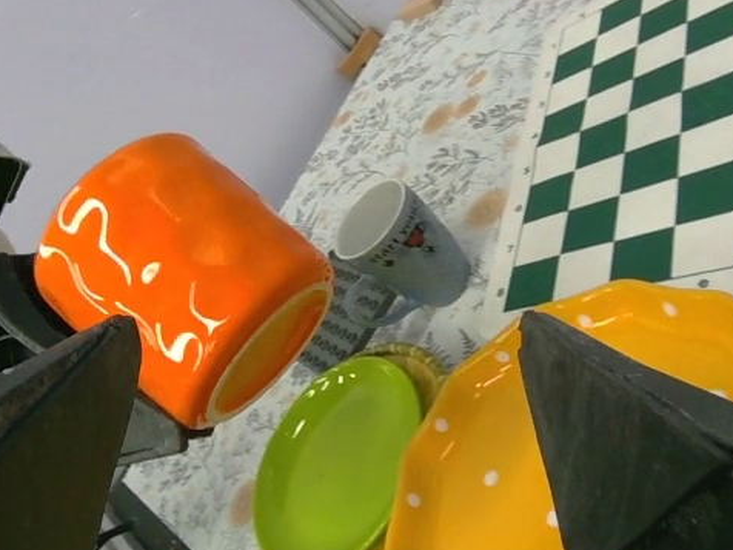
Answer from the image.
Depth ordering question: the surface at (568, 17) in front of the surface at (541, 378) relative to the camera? Nope
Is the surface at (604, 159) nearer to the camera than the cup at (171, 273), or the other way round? cup at (171, 273)
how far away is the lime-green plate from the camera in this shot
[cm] 45.7
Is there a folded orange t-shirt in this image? Nope
